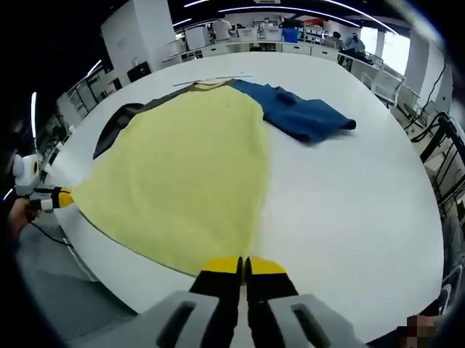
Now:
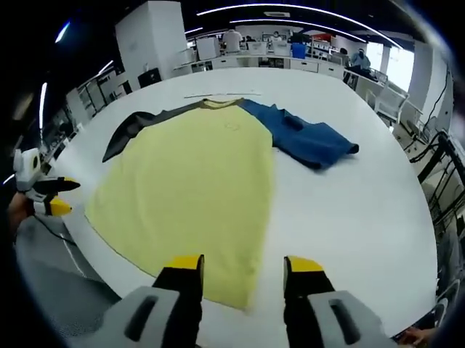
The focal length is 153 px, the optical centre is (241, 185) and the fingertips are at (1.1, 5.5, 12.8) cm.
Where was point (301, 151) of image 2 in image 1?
[295, 126]
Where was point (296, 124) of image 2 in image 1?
[289, 100]
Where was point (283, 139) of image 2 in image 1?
[277, 115]
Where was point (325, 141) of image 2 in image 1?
[320, 117]
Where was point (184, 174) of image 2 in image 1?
[174, 157]
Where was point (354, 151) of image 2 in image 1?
[351, 127]
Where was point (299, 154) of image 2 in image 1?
[293, 129]
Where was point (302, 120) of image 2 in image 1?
[296, 96]
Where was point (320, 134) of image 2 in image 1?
[315, 110]
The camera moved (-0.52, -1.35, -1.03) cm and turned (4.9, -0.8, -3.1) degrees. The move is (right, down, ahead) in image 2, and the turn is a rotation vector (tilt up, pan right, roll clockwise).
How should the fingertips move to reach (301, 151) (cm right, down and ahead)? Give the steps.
Match in image 1: (295, 126)
Lens distortion: small
Corrected for the turn = (295, 126) rotated by (-4.9, 0.8, 3.1) degrees = (299, 143)
Disparity in y = 143 - 151 = -8 px, too small to triangulate
Depth by eye: about 23.0 cm
Right of the camera: about 9.7 cm
Down from the camera: about -5.5 cm
Offset = (right, down, depth) - fingertips = (9.7, -5.5, 23.0) - (1.1, 5.5, 12.8) = (8.6, -11.0, 10.2) cm
Would closing now pinch that exact spot? no
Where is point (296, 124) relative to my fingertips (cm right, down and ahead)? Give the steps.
Match in image 1: (289, 100)
Lens distortion: too large to triangulate
Depth by eye: about 27.6 cm
Right of the camera: about 11.0 cm
Down from the camera: about -12.3 cm
Offset = (right, down, depth) - fingertips = (11.0, -12.3, 27.6) - (1.1, 5.5, 12.8) = (9.9, -17.8, 14.8) cm
Would closing now pinch that exact spot? no
